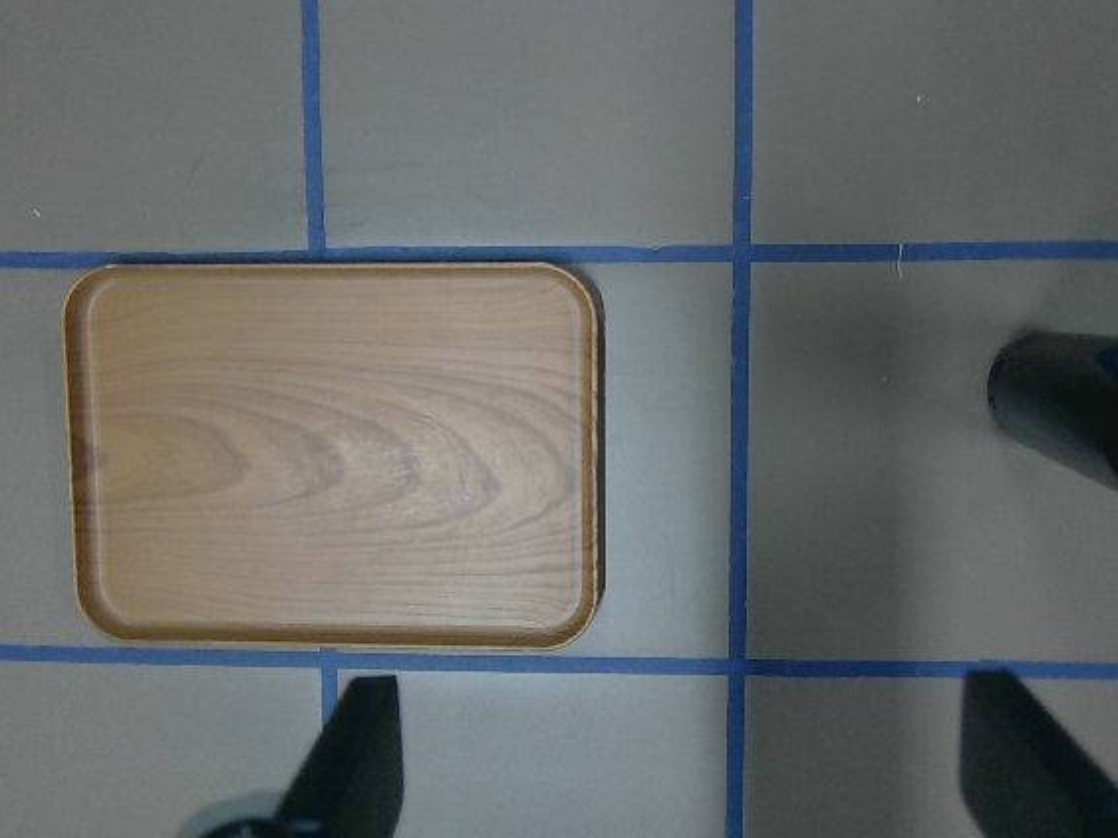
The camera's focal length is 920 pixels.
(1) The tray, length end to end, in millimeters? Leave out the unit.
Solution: 312
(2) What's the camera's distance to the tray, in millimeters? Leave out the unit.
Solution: 536
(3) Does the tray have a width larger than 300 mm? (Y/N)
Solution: N
